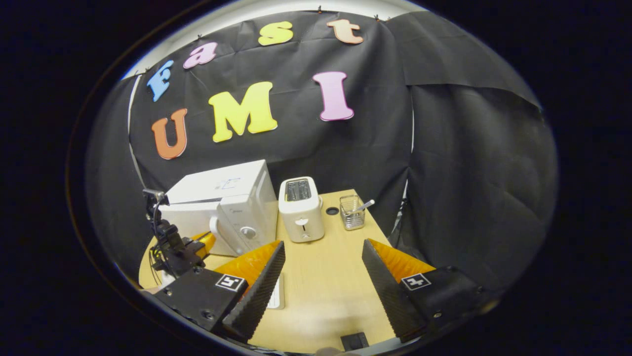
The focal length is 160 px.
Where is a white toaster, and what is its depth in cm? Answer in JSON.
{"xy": [299, 199], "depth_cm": 47.2}
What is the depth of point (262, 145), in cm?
74.0
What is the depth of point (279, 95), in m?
0.65
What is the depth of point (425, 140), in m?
0.67
